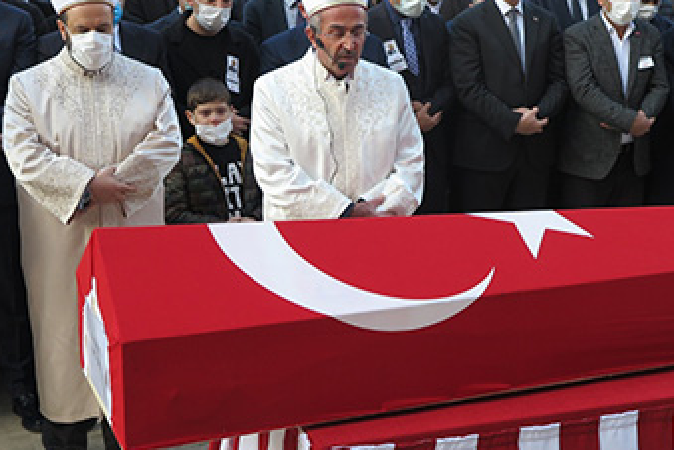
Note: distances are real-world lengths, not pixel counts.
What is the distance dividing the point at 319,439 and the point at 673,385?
0.89 metres

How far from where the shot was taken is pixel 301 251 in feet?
9.19

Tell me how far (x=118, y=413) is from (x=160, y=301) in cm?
23

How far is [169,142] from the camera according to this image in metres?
4.39

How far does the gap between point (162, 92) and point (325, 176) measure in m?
0.83

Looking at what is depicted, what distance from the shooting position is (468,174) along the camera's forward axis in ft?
20.7

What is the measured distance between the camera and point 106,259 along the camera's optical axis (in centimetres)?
261

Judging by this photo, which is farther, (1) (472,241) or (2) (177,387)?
(1) (472,241)

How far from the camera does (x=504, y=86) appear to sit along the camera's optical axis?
20.0ft

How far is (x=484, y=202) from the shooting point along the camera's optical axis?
6305mm

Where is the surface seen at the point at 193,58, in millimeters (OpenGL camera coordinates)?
(-661, 767, -5687)

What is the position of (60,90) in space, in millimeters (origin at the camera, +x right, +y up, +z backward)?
(-969, 471, -4333)

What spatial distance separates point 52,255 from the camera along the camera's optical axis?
442 cm

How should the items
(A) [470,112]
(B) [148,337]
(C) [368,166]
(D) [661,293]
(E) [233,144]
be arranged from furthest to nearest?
(A) [470,112] → (E) [233,144] → (C) [368,166] → (D) [661,293] → (B) [148,337]

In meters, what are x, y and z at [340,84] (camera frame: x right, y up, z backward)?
(0.01, 0.45, -3.97)

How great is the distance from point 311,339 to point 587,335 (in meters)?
0.66

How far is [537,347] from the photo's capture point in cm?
271

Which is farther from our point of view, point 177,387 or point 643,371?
point 643,371

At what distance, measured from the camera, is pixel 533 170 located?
6.31 metres

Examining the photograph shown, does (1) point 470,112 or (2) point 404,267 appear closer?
(2) point 404,267

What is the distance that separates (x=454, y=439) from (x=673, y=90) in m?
4.11

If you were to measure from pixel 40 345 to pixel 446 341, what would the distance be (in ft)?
7.46

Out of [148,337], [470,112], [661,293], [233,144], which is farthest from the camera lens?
[470,112]
